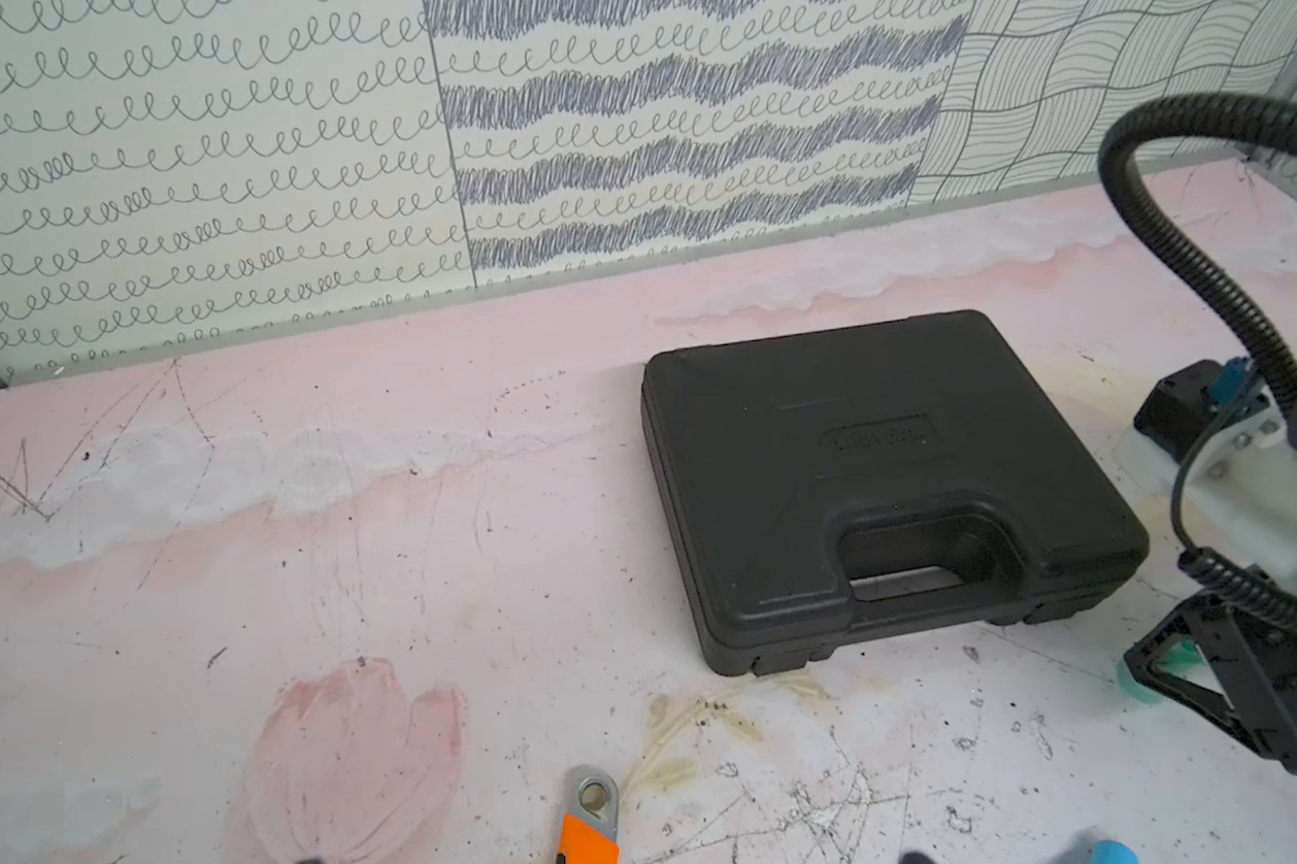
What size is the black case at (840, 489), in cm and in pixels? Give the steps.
Physical size ≈ 23.3 cm
Endpoints: (668, 522), (1081, 443)
Apparent size = √((1081 - 668)² + (522 - 443)²) = 420 px
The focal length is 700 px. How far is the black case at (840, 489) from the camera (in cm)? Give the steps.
Depth = focal length · physical size / apparent size = 700 · 23.3 / 420 = 38.8 cm
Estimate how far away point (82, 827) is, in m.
0.339
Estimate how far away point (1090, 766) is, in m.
0.349
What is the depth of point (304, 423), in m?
0.489
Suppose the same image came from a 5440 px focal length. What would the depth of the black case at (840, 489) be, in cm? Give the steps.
Depth = focal length · physical size / apparent size = 5440 · 23.3 / 420 = 301.8 cm
